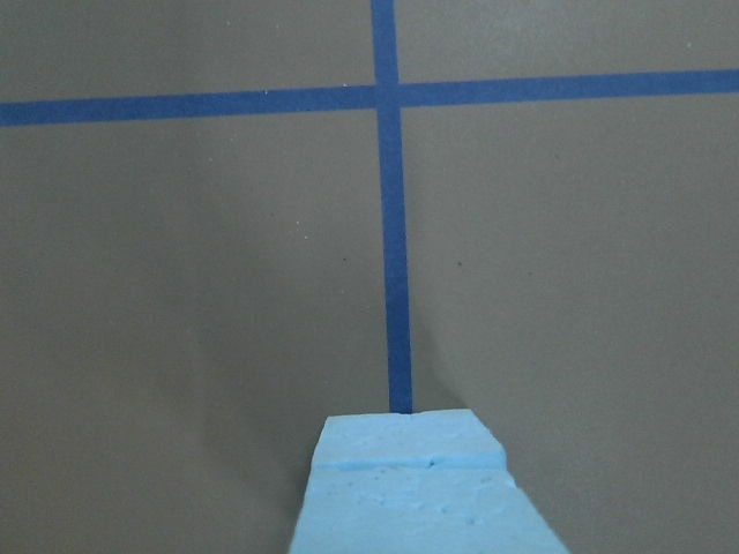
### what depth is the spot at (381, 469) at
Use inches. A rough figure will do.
7

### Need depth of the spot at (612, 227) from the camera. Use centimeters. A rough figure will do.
23

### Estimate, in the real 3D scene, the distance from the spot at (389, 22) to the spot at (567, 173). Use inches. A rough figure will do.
4

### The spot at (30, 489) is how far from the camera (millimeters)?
228

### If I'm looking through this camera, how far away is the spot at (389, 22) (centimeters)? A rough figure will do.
23

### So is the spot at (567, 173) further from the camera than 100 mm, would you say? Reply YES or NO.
YES

